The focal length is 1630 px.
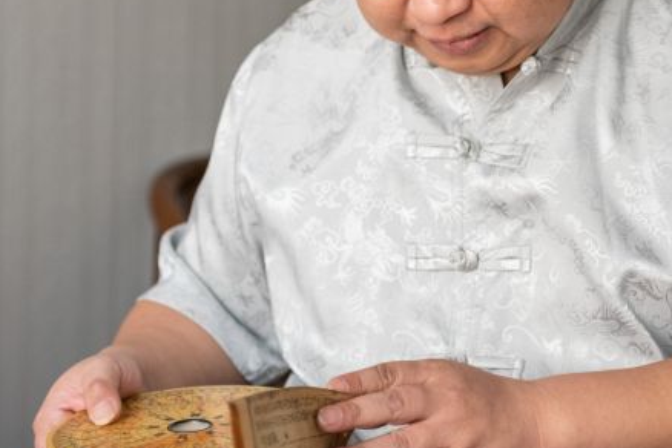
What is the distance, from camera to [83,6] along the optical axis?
2.45 m

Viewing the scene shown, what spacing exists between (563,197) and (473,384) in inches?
12.7

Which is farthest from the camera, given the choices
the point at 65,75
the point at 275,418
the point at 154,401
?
the point at 65,75

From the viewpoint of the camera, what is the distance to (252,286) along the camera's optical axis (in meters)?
1.66

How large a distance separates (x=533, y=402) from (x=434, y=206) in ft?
1.04

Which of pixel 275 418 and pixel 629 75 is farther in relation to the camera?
pixel 629 75

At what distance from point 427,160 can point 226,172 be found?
0.24 meters

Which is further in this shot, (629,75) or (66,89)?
(66,89)

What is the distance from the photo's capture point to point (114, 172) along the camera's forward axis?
8.38 ft

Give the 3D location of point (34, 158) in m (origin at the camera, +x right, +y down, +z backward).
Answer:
(-0.43, -0.09, -2.38)

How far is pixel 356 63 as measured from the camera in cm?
160

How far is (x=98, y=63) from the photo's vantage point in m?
2.50

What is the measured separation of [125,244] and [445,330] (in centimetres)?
119

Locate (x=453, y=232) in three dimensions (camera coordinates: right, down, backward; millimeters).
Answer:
(108, 8, -1492)

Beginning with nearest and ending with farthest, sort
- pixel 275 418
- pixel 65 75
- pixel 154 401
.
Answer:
pixel 275 418
pixel 154 401
pixel 65 75

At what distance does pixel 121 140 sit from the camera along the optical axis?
2.56 metres

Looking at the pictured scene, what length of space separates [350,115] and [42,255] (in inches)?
37.8

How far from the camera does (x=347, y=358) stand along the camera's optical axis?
153cm

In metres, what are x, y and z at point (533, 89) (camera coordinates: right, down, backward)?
(0.18, -0.12, -1.48)

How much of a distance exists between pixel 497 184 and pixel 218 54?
1.39 m

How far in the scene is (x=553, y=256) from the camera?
145 centimetres

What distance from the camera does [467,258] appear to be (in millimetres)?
1471

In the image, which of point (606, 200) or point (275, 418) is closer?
point (275, 418)
